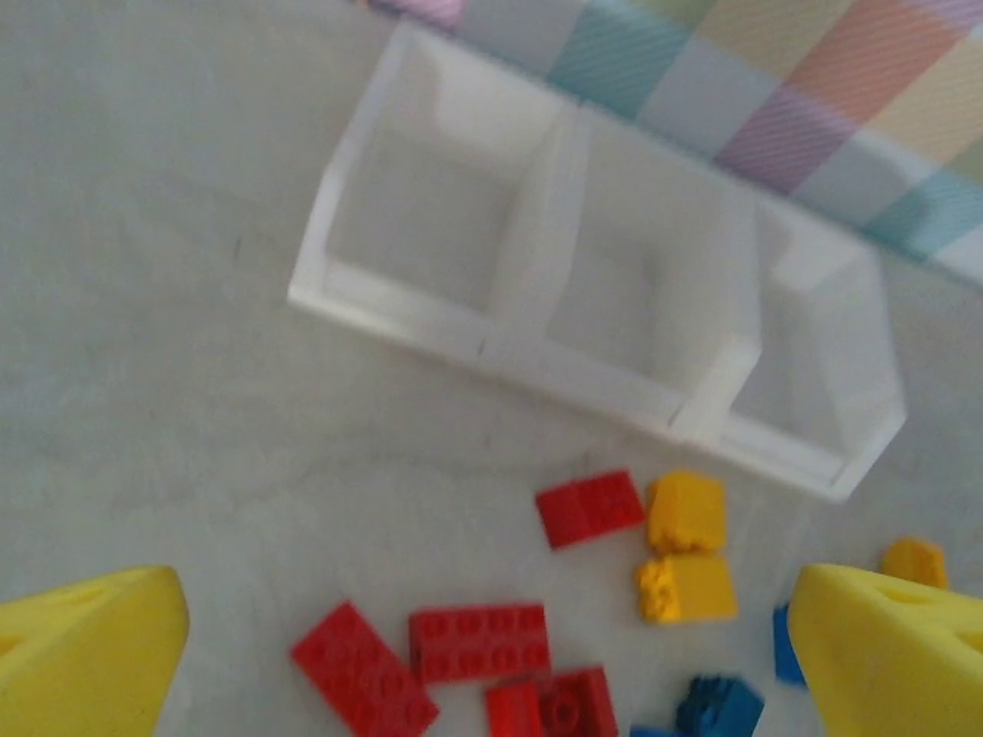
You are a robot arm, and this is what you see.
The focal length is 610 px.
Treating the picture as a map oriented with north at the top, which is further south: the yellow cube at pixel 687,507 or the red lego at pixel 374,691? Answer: the red lego
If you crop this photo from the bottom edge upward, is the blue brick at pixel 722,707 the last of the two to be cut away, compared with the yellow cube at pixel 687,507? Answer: no
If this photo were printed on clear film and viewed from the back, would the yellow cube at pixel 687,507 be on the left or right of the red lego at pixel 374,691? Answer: left
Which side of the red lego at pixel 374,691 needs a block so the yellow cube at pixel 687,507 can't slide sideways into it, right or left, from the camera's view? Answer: right
